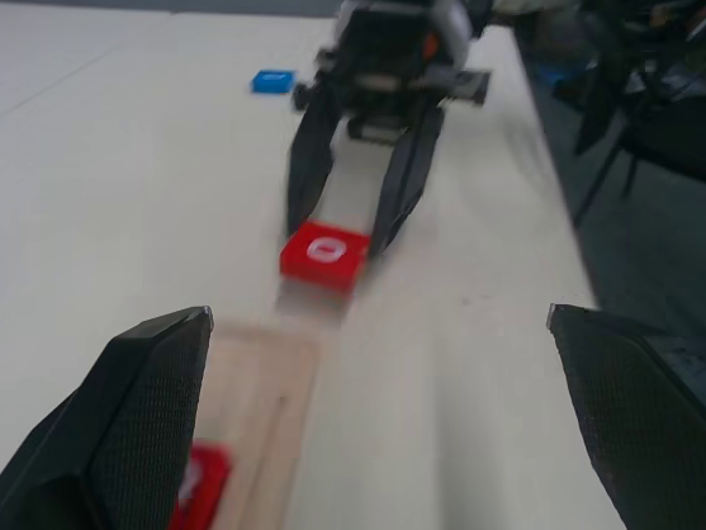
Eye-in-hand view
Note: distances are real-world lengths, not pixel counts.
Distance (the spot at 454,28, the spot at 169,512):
21.2 centimetres
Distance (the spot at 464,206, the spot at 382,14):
10.9 centimetres
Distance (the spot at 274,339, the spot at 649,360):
14.9 centimetres
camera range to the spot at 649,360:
7.1 centimetres
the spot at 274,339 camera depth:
20.0 centimetres
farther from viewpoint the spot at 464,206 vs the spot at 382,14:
the spot at 464,206
